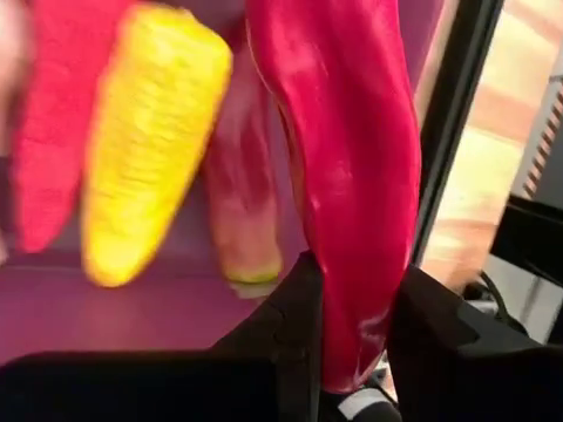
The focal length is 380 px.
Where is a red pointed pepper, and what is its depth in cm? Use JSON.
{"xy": [326, 42], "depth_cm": 8.1}
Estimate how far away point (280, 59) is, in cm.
8.2
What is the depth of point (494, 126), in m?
0.299
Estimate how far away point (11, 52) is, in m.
0.123
